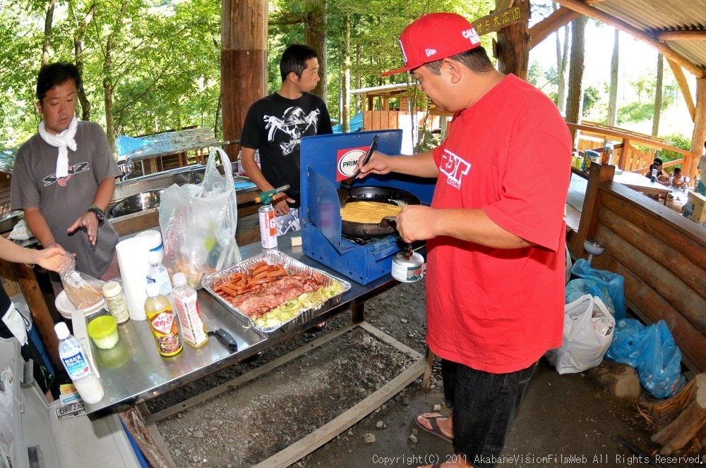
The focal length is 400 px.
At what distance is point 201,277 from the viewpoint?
2164mm

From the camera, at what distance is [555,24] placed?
5.38m

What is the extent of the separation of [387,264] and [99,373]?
4.60 ft

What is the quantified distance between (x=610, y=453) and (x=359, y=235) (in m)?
2.25

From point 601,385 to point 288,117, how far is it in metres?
3.38

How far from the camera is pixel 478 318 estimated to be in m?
1.70

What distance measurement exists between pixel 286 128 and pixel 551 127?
2.62 meters

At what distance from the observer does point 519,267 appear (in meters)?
1.60

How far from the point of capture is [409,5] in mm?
8531

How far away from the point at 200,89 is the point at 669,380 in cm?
1282

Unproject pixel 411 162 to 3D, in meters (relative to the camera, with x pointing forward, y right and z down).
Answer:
(2.39, 0.34, -0.42)

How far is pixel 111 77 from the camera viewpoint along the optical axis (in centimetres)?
1120

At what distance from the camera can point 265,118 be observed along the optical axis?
3500 mm

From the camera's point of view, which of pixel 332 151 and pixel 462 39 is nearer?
pixel 462 39

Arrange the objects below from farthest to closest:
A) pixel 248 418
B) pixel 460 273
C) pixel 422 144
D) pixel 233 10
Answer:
1. pixel 422 144
2. pixel 233 10
3. pixel 248 418
4. pixel 460 273

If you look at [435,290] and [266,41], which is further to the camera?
[266,41]

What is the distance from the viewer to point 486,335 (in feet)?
5.61

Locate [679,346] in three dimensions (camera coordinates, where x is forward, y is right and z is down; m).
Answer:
(3.07, 2.48, 0.85)

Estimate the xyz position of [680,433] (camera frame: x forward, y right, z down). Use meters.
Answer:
(2.59, 2.09, 1.28)

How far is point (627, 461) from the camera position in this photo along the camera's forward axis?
2.61 metres

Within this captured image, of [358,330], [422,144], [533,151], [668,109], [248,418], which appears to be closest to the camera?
[533,151]

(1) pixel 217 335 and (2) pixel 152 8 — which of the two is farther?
(2) pixel 152 8

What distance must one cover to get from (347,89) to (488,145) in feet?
45.0
